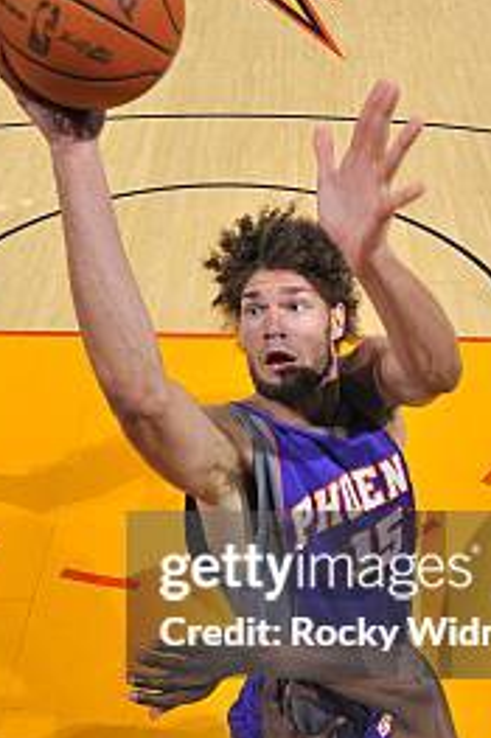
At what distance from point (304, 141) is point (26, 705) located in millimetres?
4378

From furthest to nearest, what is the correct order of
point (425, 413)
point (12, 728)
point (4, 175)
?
point (4, 175) → point (425, 413) → point (12, 728)

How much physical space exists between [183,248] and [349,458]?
3745 millimetres

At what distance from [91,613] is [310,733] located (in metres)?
1.57

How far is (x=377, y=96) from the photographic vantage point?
2.06m

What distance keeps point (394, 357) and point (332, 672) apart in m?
0.68

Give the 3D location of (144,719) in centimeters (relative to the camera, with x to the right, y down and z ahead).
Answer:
(-30, 104, 359)

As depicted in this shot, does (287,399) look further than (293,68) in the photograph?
No

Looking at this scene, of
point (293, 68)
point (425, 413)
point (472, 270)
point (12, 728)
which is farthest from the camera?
point (293, 68)

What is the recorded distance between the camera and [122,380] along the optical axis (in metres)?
1.89

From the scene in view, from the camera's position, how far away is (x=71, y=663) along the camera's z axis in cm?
377

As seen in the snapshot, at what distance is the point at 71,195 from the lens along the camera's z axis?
1797 millimetres

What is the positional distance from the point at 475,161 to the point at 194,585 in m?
3.72

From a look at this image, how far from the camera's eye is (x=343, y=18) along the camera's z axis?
902 centimetres

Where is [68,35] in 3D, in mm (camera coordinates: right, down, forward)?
(-309, -585, 2049)

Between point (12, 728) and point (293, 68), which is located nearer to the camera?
point (12, 728)

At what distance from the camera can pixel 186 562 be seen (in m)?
4.28

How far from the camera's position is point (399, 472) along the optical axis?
248 centimetres

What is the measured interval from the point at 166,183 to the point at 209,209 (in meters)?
0.41

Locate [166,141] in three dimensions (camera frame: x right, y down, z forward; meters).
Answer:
(-0.48, -1.39, 7.18)

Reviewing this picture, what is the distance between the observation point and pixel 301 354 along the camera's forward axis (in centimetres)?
244

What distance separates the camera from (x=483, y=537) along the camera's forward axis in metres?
4.19

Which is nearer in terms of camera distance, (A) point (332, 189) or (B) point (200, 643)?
(A) point (332, 189)
